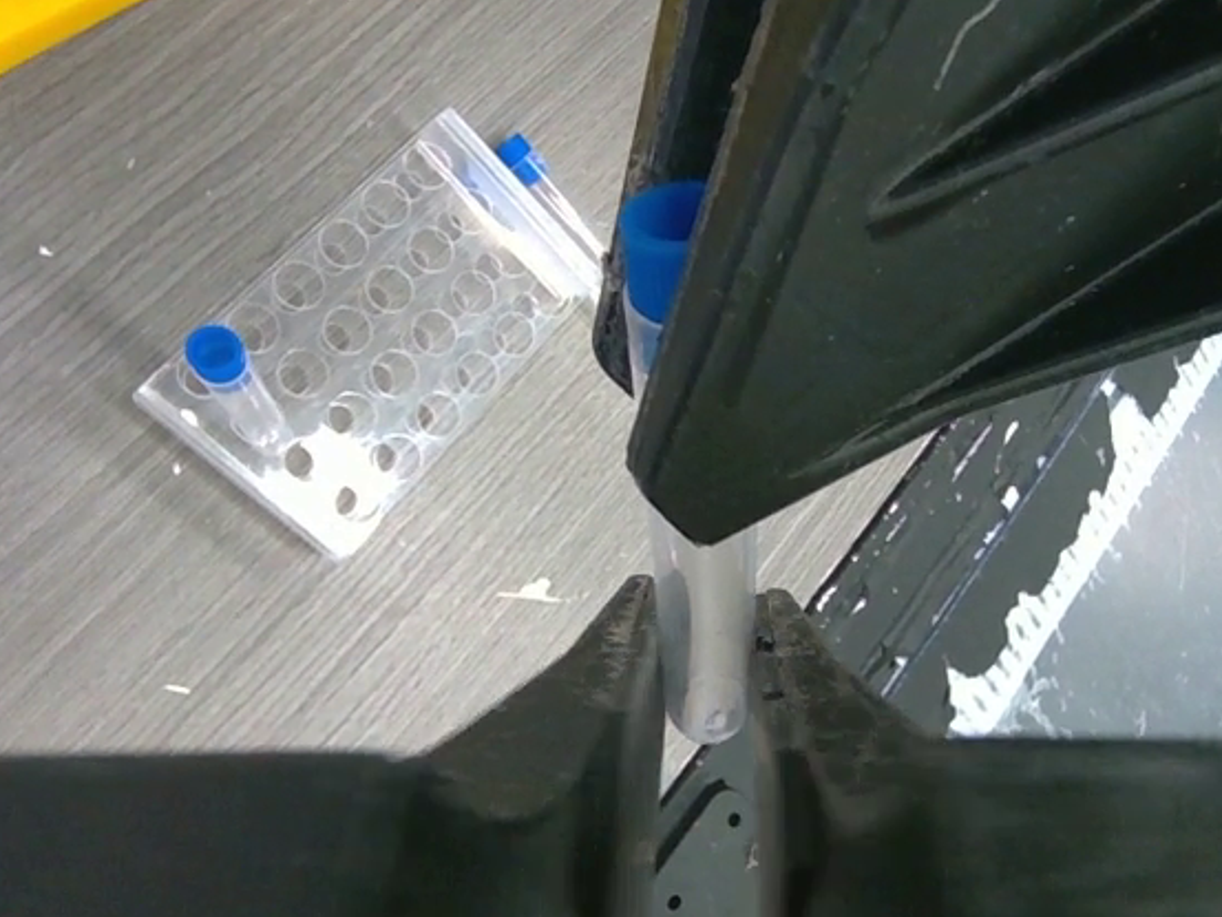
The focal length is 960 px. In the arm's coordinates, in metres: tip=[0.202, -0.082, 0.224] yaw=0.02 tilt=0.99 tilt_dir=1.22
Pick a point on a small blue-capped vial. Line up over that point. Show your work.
Small blue-capped vial: pixel (213, 345)
Where the gripper would land: (413, 546)
Offset right in the image ≈ -0.065 m
Offset up in the image ≈ 0.053 m
Image right, in the arm's axes = (cos(yaw), sin(yaw)) = (cos(0.02), sin(0.02)) = (1.000, 0.020)
Image up, in the arm's axes = (-sin(yaw), cos(yaw)) = (-0.020, 1.000)
Move = offset right × image right + offset up × image up = -0.065 × (1.000, 0.020) + 0.053 × (-0.020, 1.000) = (-0.066, 0.052) m
Goal = tip + move = (0.202, -0.082) + (-0.066, 0.052) = (0.136, -0.030) m
Distance to move = √((-0.066)² + 0.052²) = 0.084 m
Lined up already (within 0.02 m)? 0.084 ≥ 0.02, so no
